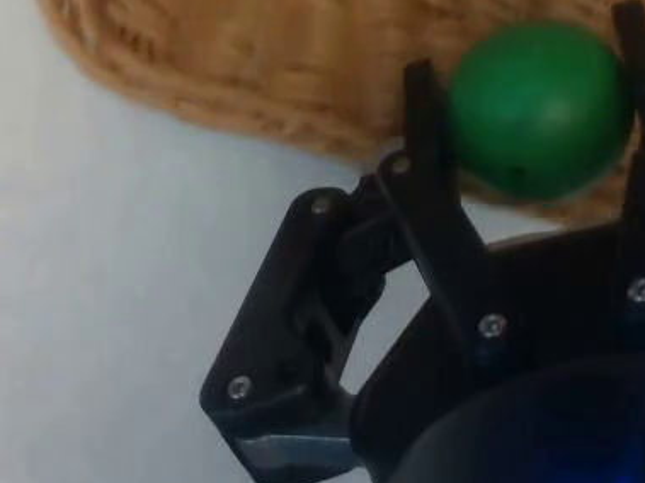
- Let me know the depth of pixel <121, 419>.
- Looks like 42.8 centimetres.
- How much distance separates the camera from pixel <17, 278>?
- 38.9 centimetres, roughly.
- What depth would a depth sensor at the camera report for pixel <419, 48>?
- Looks like 29.9 centimetres.
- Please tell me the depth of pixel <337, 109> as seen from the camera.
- 27.5 centimetres.
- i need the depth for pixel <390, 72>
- Approximately 29.0 centimetres.
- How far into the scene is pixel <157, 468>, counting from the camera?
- Pixel <157, 468> sits about 44.3 centimetres away.
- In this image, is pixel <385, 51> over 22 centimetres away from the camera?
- yes
